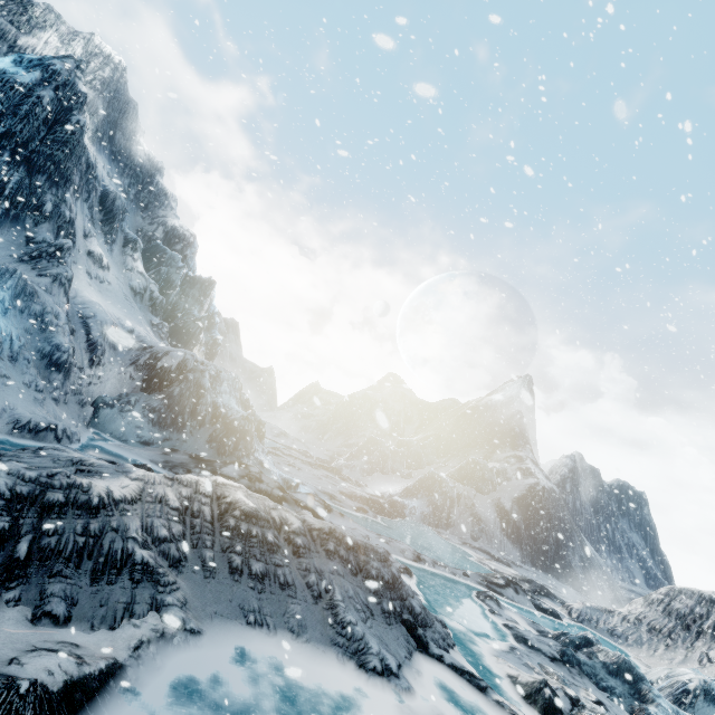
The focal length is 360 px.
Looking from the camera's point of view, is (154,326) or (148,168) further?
(148,168)

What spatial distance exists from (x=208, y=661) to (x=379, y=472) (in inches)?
1983

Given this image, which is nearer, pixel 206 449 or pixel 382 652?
pixel 382 652

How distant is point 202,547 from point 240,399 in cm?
1829

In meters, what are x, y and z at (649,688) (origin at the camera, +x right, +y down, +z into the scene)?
(9.20, 10.43, 11.26)

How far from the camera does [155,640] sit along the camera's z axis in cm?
521

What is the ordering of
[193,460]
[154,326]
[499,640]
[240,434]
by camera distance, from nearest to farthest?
[499,640]
[193,460]
[240,434]
[154,326]

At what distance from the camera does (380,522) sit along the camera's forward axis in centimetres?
2666

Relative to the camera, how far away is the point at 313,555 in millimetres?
9312

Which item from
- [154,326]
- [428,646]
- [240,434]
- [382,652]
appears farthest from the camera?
[154,326]

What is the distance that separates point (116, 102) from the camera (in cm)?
3462

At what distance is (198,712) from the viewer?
477 centimetres

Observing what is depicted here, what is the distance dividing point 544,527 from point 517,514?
316 centimetres

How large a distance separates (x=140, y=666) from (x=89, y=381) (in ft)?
51.6

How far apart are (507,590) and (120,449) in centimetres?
2101

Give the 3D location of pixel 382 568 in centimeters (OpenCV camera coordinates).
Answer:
(70, 590, 1002)

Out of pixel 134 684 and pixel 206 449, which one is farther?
pixel 206 449

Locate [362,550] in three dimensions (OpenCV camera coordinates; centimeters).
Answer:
(14, 551, 1022)

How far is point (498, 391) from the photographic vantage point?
258 ft

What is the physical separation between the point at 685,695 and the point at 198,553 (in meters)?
19.2

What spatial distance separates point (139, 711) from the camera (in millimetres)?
4332

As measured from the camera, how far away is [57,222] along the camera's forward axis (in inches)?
864

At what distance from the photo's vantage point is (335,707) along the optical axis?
19.3ft
